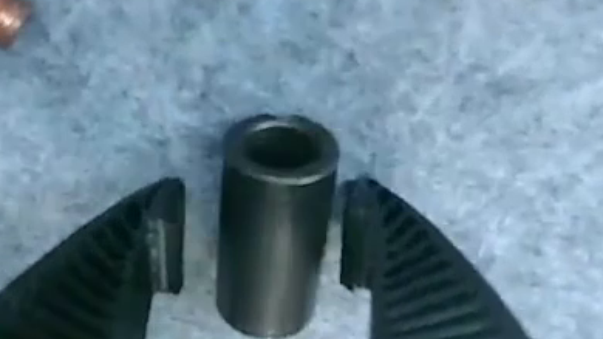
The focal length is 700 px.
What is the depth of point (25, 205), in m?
0.13
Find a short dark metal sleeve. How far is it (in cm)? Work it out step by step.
Location: (277, 223)
Edges: (269, 336), (283, 117)
Size in pixels = √((283 − 269)² + (336 − 117)²) = 219 px
Real size ≈ 3.7 cm
Depth = focal length × real size ÷ size in pixels = 700 × 3.7 ÷ 219 = 11.8 cm
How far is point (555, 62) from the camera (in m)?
0.11
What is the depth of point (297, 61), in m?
0.11
